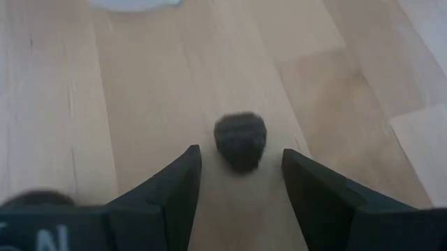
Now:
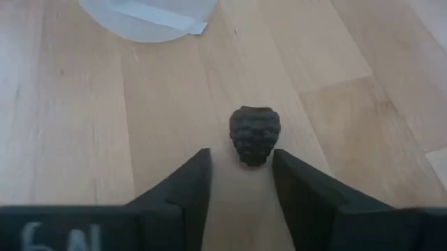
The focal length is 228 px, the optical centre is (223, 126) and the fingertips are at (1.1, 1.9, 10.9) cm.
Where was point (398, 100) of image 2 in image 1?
[368, 71]
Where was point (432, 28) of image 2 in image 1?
out of view
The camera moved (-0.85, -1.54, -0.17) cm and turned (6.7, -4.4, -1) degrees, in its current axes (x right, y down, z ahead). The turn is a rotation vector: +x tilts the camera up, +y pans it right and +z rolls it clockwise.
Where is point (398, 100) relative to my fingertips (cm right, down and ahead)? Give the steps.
Match in image 1: (368, 71)
Lens distortion: small
Without the rotation = (368, 71) rotated by (-6.7, 4.4, 1) degrees = (391, 99)
Shift in x = 391 - 398 = -7 px, too small to triangulate
Depth ~ 12.6 cm
Right of the camera = (x - centre x) * depth / focal length = (398 - 223) * 12.6 / 228 = 9.7 cm
Down from the camera = (y - centre y) * depth / focal length = (100 - 126) * 12.6 / 228 = -1.4 cm
Offset = (right, down, depth) - fingertips = (9.7, -1.4, 12.6) - (1.1, 1.9, 10.9) = (8.6, -3.3, 1.7) cm
Is that point where the fingertips would close? no
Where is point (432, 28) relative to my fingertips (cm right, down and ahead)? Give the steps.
Match in image 1: out of view, so can't triangulate
Depth ~ 14.3 cm
Right of the camera ~ 13.3 cm
Down from the camera ~ -6.2 cm
Offset = (right, down, depth) - fingertips = (13.3, -6.2, 14.3) - (1.1, 1.9, 10.9) = (12.2, -8.1, 3.4) cm
Is that point where the fingertips would close? no
